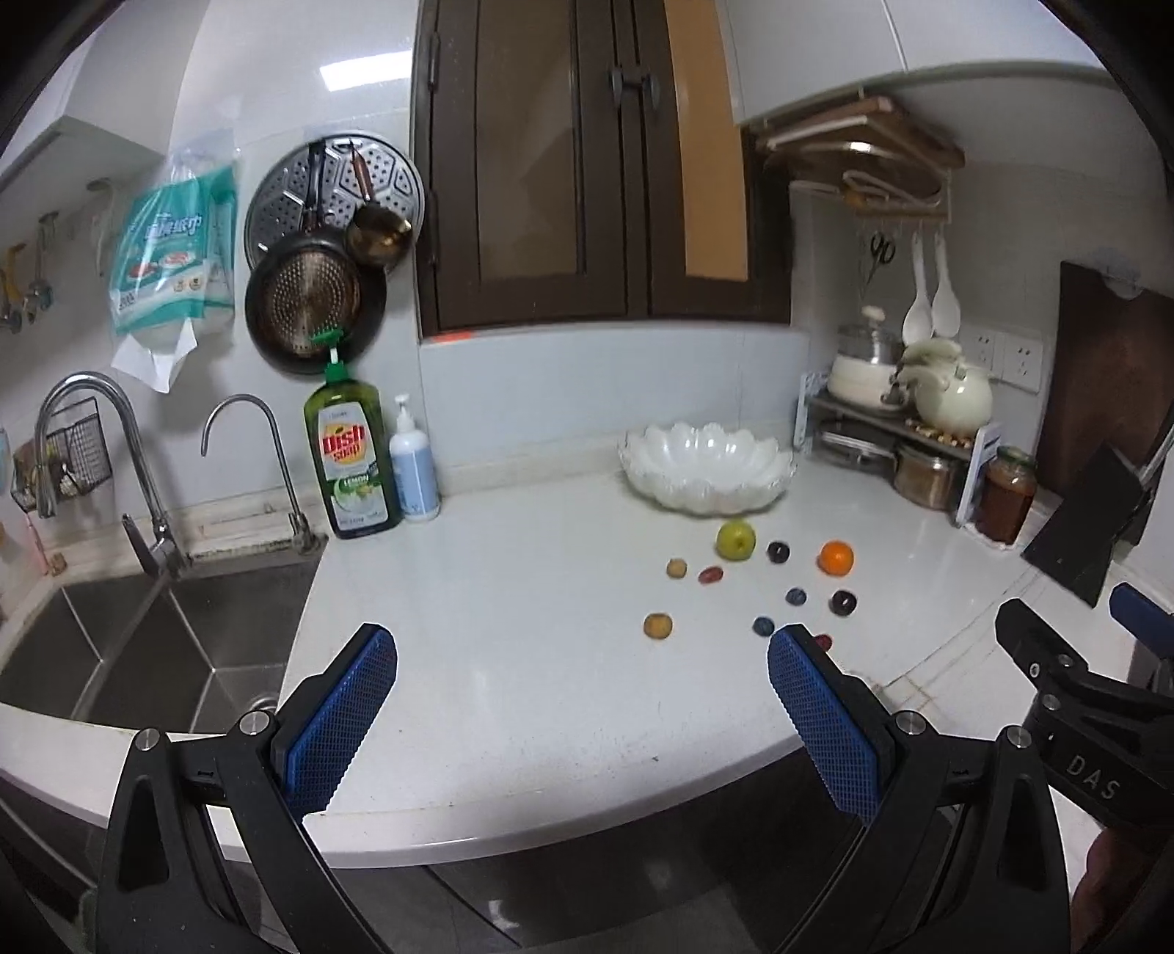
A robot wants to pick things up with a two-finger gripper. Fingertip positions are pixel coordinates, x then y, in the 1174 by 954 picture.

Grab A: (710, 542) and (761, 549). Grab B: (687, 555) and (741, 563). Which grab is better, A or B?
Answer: A

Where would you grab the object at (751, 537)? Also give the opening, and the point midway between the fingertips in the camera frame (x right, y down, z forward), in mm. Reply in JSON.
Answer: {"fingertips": [[707, 547], [762, 550]], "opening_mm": 69, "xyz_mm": [187, 62, 527]}

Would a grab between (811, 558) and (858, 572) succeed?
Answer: Yes

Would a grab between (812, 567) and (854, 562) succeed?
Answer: Yes

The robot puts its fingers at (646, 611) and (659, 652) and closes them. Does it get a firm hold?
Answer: Yes

